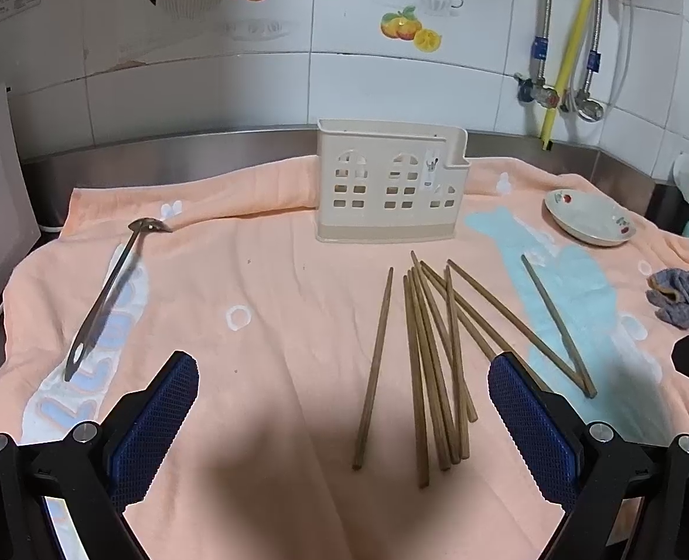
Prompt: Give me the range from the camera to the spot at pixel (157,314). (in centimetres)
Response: 32.4 cm

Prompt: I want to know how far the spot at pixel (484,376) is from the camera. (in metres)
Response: 0.296 m

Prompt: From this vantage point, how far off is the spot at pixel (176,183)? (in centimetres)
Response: 46.5 cm

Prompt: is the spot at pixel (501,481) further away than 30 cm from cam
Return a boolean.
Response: false

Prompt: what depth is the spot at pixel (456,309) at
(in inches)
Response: 14.2 in

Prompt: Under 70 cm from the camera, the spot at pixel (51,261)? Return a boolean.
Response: true

